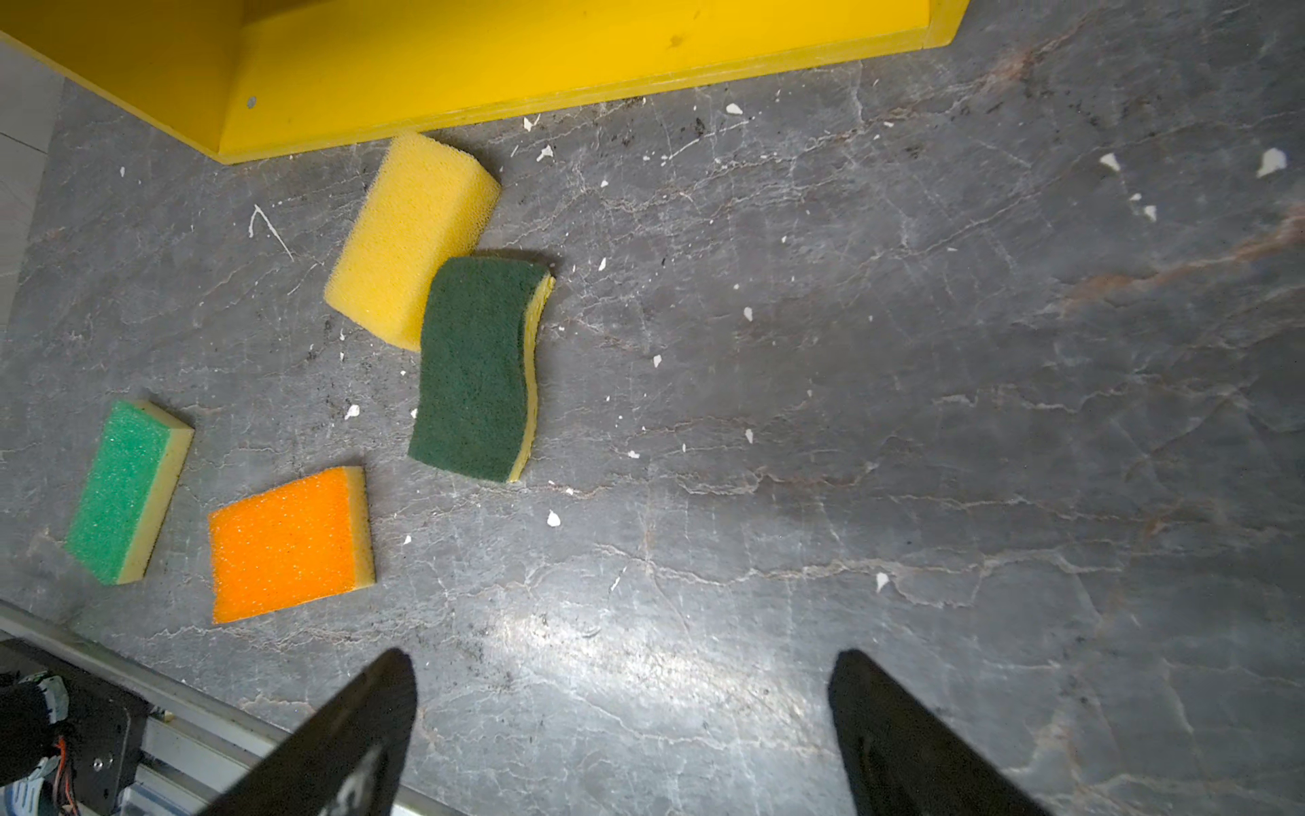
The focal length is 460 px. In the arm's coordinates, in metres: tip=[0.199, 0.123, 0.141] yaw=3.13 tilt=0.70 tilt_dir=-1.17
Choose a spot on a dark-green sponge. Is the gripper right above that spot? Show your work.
Dark-green sponge: at (473, 432)
Where the gripper would land: (707, 565)
Error right in the picture ≈ -0.118 m
Error up in the picture ≈ 0.063 m
Picture right, in the arm's axes = (cos(yaw), sin(yaw)) = (cos(3.13), sin(3.13)) = (-1.000, 0.012)
Picture up, in the arm's axes = (-sin(yaw), cos(yaw)) = (-0.012, -1.000)
Move = error right × picture right + error up × picture up = -0.118 × (-1.000, 0.012) + 0.063 × (-0.012, -1.000) = (0.117, -0.064) m
New position = tip + move = (0.199, 0.123) + (0.117, -0.064) = (0.316, 0.059) m
Length of the move = √(0.117² + (-0.064)²) = 0.133 m
Lined up (within 0.02 m)? 0.133 ≥ 0.02, so no
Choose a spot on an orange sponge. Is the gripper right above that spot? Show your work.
Orange sponge: at (292, 539)
Where the gripper would land: (707, 565)
Error right in the picture ≈ -0.247 m
Error up in the picture ≈ 0.007 m
Picture right, in the arm's axes = (cos(yaw), sin(yaw)) = (cos(3.13), sin(3.13)) = (-1.000, 0.012)
Picture up, in the arm's axes = (-sin(yaw), cos(yaw)) = (-0.012, -1.000)
Move = error right × picture right + error up × picture up = -0.247 × (-1.000, 0.012) + 0.007 × (-0.012, -1.000) = (0.247, -0.010) m
New position = tip + move = (0.199, 0.123) + (0.247, -0.010) = (0.446, 0.113) m
Length of the move = √(0.247² + (-0.010)²) = 0.247 m
Lined up (within 0.02 m)? 0.247 ≥ 0.02, so no
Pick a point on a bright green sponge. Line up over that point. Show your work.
Bright green sponge: at (147, 437)
Where the gripper would land: (707, 565)
Error right in the picture ≈ -0.405 m
Error up in the picture ≈ 0.071 m
Picture right, in the arm's axes = (cos(yaw), sin(yaw)) = (cos(3.13), sin(3.13)) = (-1.000, 0.012)
Picture up, in the arm's axes = (-sin(yaw), cos(yaw)) = (-0.012, -1.000)
Move = error right × picture right + error up × picture up = -0.405 × (-1.000, 0.012) + 0.071 × (-0.012, -1.000) = (0.404, -0.076) m
New position = tip + move = (0.199, 0.123) + (0.404, -0.076) = (0.603, 0.047) m
Length of the move = √(0.404² + (-0.076)²) = 0.411 m
Lined up to begin with (within 0.02 m)? 0.411 ≥ 0.02, so no
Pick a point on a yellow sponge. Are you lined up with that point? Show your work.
Yellow sponge: at (432, 196)
Where the gripper would land: (707, 565)
Error right in the picture ≈ -0.150 m
Error up in the picture ≈ 0.193 m
Picture right, in the arm's axes = (cos(yaw), sin(yaw)) = (cos(3.13), sin(3.13)) = (-1.000, 0.012)
Picture up, in the arm's axes = (-sin(yaw), cos(yaw)) = (-0.012, -1.000)
Move = error right × picture right + error up × picture up = -0.150 × (-1.000, 0.012) + 0.193 × (-0.012, -1.000) = (0.148, -0.195) m
New position = tip + move = (0.199, 0.123) + (0.148, -0.195) = (0.347, -0.072) m
Length of the move = √(0.148² + (-0.195)²) = 0.245 m
Lined up (within 0.02 m)? 0.245 ≥ 0.02, so no
